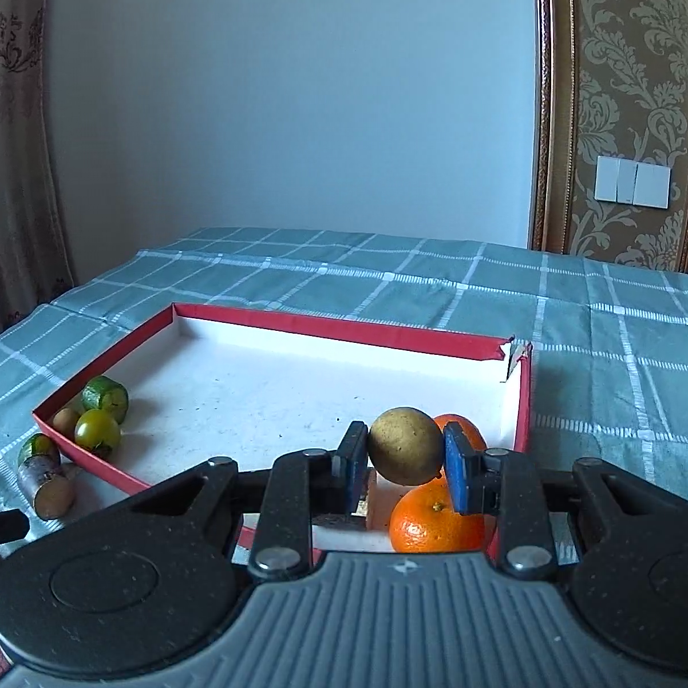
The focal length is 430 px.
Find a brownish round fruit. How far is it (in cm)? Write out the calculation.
Pixel: (403, 440)
Edge pixels: (405, 407), (405, 485)
Span in the image = 485 − 407 = 78 px
Actual span ≈ 2.5 cm
Distance from the camera = focal length × actual span ÷ span in the image = 430 × 2.5 ÷ 78 = 13.8 cm
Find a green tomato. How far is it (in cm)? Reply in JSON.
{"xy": [98, 435], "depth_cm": 21.8}
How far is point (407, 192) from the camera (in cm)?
84.6
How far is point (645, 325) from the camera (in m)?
0.396
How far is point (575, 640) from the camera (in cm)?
3.9
